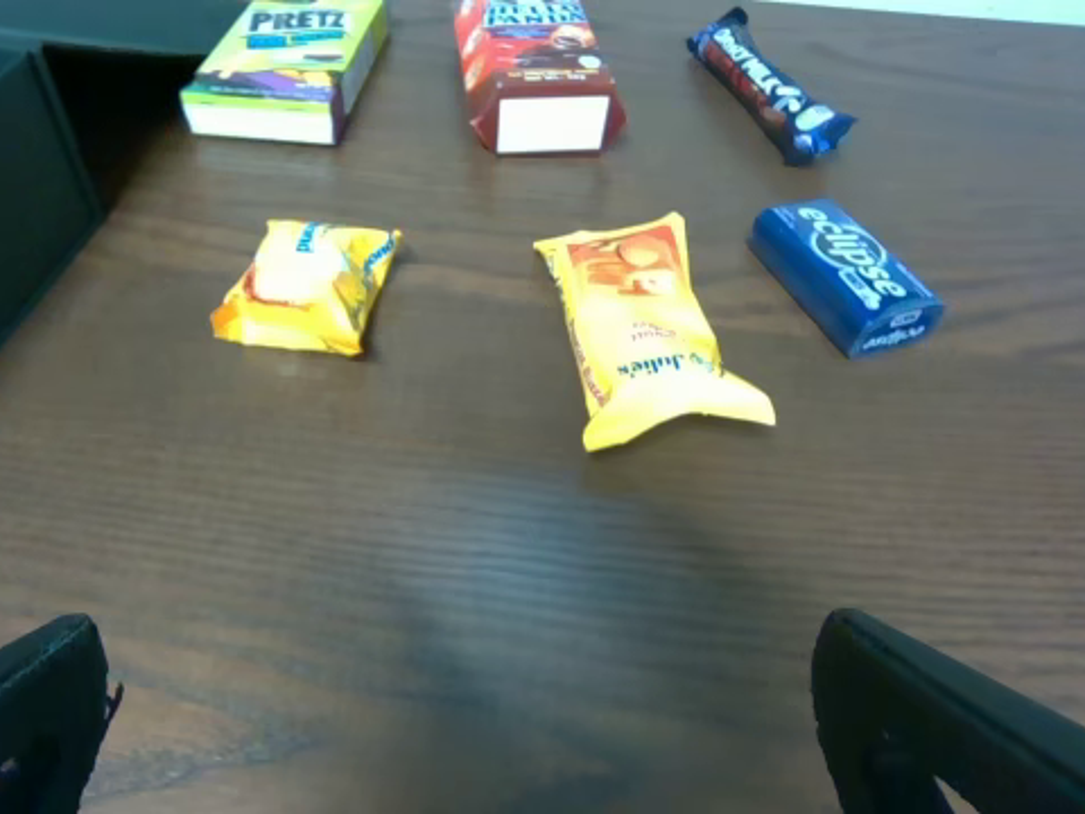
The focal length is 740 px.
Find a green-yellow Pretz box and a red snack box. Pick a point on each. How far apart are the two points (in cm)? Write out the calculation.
Green-yellow Pretz box: pixel (276, 87), depth: about 37.1 cm
Red snack box: pixel (548, 109), depth: about 36.4 cm
Offset across the image: about 13.7 cm
Depth offset = 37.1 - 36.4 = 0.7 cm
Total distance = sqrt(offset across the image^2 + depth offset^2) = sqrt(13.7^2 + 0.7^2) = 13.7 cm
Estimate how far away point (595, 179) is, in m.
0.374
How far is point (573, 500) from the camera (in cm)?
25.1
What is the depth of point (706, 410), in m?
0.249
